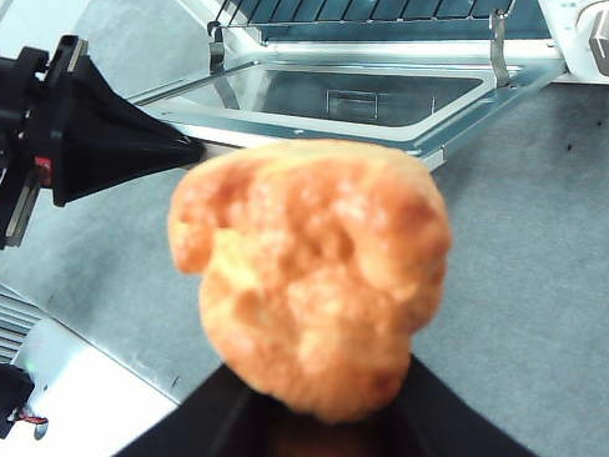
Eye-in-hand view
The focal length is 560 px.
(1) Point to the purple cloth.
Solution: I can't see the purple cloth here.
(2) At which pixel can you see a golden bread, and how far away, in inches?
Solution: (316, 272), 3.2 in
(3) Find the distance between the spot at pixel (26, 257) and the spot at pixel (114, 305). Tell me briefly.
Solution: About 7.7 in.
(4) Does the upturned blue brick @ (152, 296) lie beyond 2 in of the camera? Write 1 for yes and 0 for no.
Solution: I can't spot any upturned blue brick.
